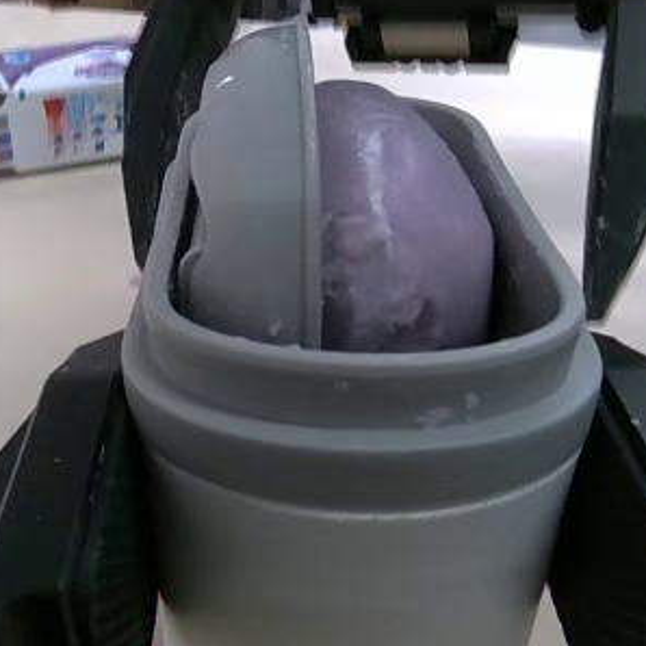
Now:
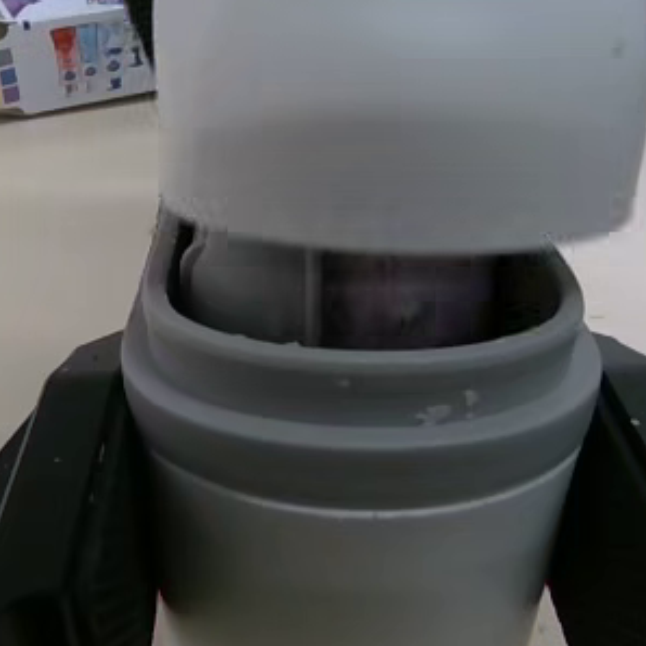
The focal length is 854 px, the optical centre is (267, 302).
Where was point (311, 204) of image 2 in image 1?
moved
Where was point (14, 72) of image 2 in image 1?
[9, 136]
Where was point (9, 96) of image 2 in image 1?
[4, 157]
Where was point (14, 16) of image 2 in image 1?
[10, 86]
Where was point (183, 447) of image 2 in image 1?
on the gripper
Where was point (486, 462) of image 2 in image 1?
on the gripper
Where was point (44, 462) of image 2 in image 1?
on the gripper
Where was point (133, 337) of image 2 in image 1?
on the gripper
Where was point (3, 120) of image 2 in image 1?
out of view
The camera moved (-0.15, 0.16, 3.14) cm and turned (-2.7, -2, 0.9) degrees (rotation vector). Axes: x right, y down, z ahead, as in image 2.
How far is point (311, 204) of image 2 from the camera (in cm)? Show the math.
Same point in image 1: it moved, so can't triangulate
Depth ≈ 6.0 cm
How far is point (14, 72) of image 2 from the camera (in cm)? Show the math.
Same point in image 1: (9, 136)
Lens distortion: small
Corrected for the turn = (9, 136) rotated by (2.7, 2, -0.9) degrees = (36, 100)
Disparity in y = 100 − 72 = 28 px
Pixels from centre = 100 − 302 = -202 px
Depth = (focal length × move down − pixels from centre × move ahead) / disparity = (854 × 0.16 − (-202) × 3.14) / 28 = (136.64 − (-634.28)) / 28 = 770.92 / 28 = 27.5 cm
